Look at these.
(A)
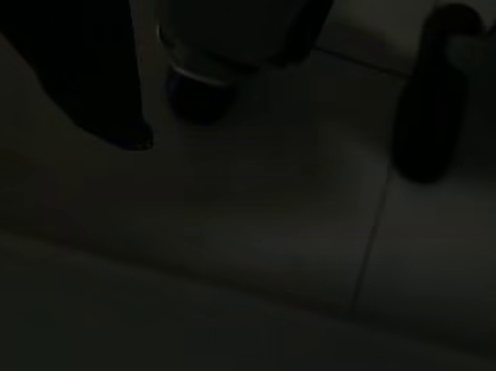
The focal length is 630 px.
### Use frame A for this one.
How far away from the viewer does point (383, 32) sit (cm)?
62.8

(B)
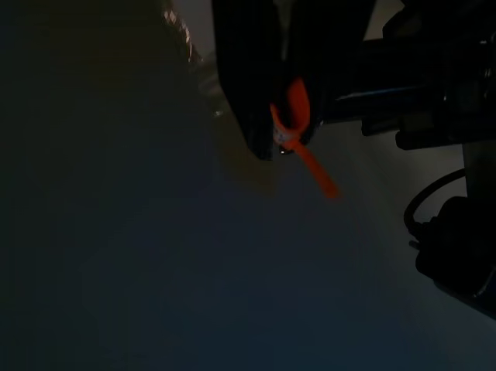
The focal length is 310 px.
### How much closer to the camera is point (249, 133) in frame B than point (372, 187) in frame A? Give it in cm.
54.3

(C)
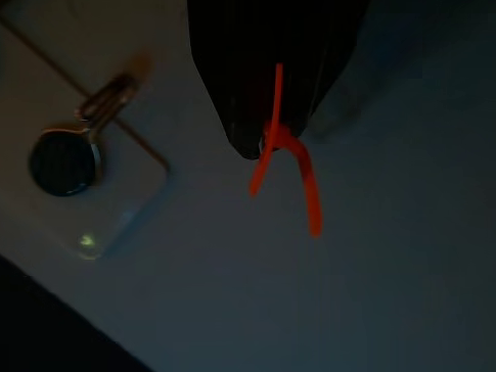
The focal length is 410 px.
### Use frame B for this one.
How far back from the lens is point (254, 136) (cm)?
8.2

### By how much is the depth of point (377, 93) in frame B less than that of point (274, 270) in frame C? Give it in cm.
3.8

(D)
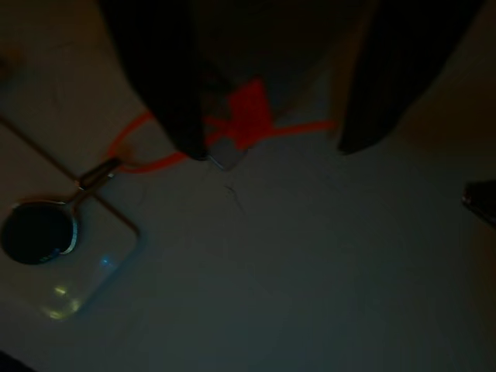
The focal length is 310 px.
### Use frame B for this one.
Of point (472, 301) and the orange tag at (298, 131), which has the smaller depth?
orange tag at (298, 131)

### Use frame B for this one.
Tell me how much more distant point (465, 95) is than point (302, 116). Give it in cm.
2.4

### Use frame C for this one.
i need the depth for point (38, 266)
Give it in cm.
13.6

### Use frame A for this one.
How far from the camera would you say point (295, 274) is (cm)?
62.1

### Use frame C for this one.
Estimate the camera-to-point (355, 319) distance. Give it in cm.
14.3

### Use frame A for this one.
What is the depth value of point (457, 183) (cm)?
62.7

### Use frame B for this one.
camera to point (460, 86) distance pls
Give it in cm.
9.9

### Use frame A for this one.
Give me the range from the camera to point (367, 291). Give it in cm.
62.6

